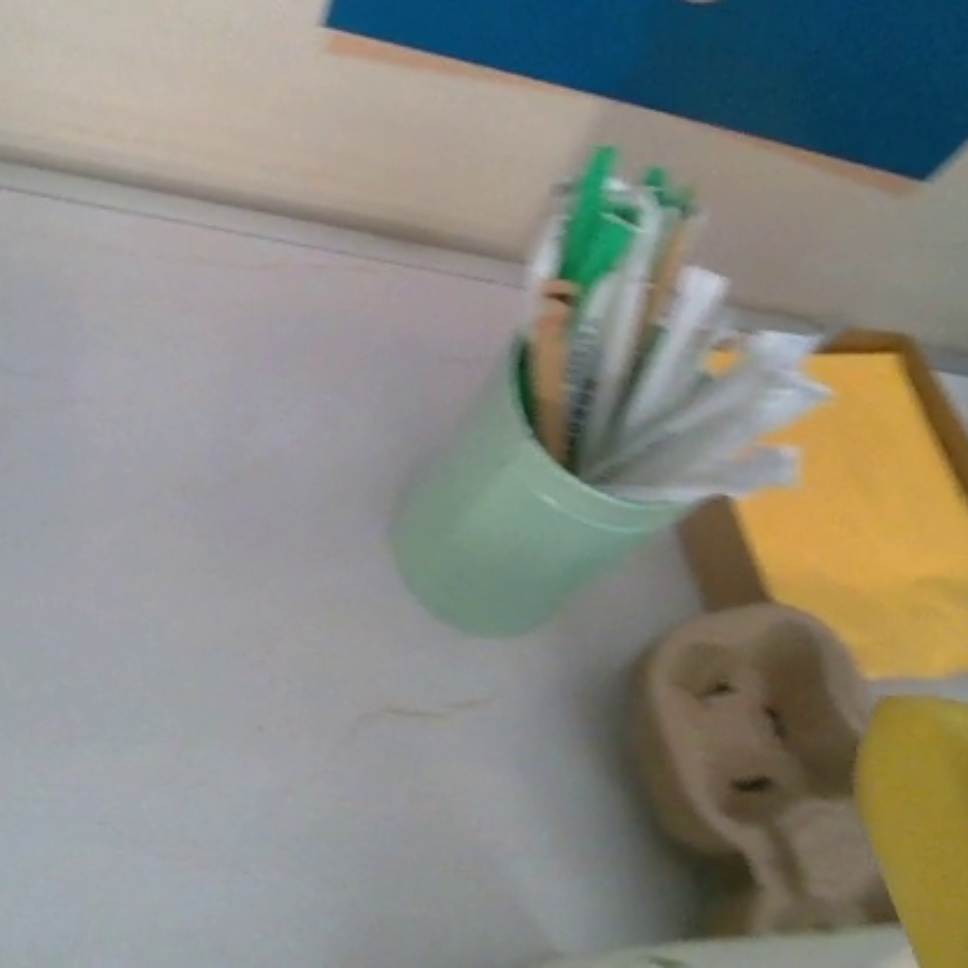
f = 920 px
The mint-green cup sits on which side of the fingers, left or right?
right
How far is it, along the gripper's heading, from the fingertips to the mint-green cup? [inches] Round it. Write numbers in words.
ten inches
